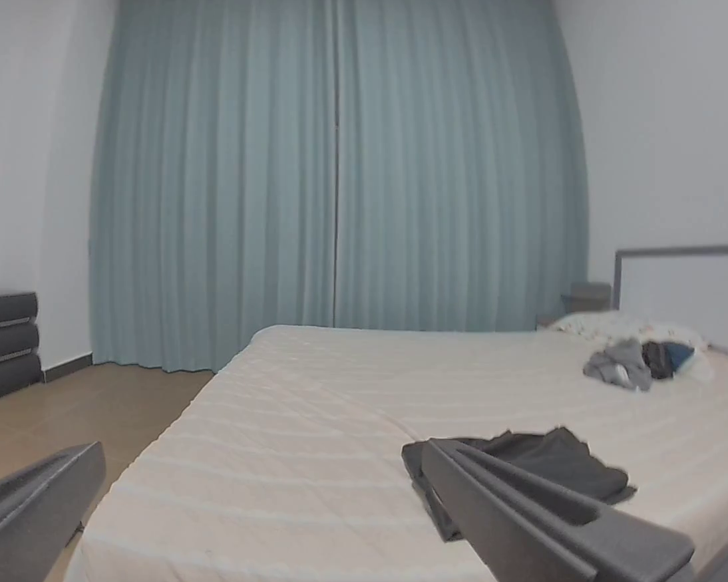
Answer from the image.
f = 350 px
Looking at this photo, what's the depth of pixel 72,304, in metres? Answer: Around 1.682 m.
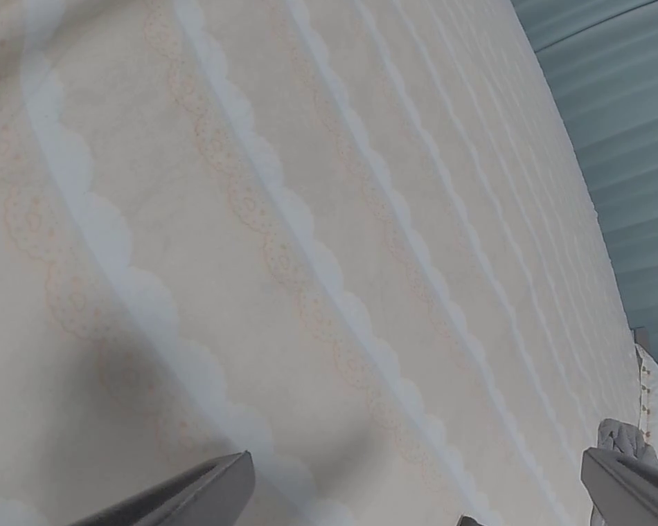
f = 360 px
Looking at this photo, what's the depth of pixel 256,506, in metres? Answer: Around 0.122 m.
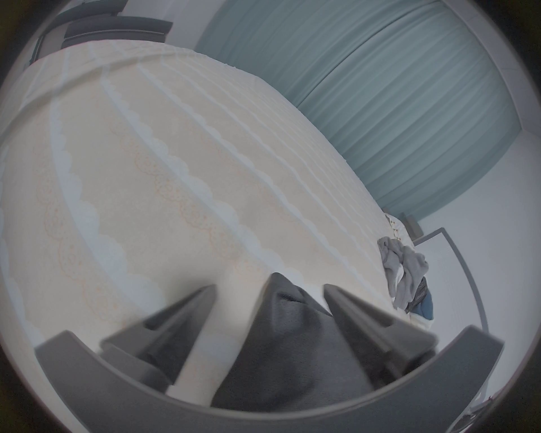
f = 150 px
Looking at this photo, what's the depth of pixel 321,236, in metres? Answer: Around 0.191 m.
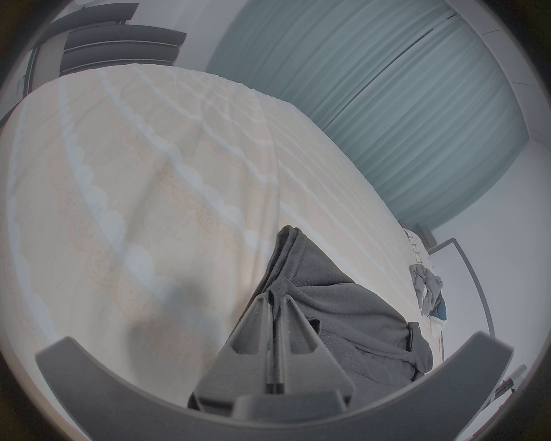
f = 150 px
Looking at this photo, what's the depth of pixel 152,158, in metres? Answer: Around 0.099 m.
